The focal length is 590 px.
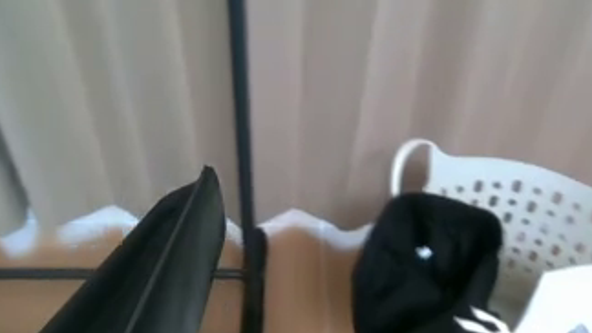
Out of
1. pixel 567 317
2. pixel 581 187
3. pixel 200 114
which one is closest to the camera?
pixel 567 317

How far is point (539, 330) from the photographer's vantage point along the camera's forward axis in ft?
2.059

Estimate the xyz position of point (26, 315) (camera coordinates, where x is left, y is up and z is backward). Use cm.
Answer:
(45.6, -25.9, -108.1)

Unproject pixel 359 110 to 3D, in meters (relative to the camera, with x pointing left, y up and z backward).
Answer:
(-0.114, 0.096, -1.042)

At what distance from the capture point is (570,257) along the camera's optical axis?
934 millimetres

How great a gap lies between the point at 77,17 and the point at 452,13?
56.7 cm

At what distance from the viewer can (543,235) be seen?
95.8cm

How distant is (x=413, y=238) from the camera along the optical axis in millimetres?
755

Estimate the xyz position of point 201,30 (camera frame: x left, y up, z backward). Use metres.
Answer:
(0.141, 0.211, -0.989)

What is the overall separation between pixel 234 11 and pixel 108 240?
673 millimetres

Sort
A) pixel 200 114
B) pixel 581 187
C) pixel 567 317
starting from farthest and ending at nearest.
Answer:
1. pixel 200 114
2. pixel 581 187
3. pixel 567 317

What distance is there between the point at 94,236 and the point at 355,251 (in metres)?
0.516

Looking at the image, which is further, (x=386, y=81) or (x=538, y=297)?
(x=386, y=81)

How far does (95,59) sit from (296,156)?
388 mm

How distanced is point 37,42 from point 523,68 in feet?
2.561

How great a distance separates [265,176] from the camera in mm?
1164

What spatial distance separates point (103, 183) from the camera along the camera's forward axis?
1193 mm

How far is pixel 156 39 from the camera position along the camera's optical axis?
1.006 metres

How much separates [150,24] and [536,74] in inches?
25.19

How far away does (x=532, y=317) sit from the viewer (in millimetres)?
637

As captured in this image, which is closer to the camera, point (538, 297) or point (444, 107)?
point (538, 297)

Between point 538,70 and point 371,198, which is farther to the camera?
point 371,198

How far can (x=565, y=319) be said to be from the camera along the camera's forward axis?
63.4 cm
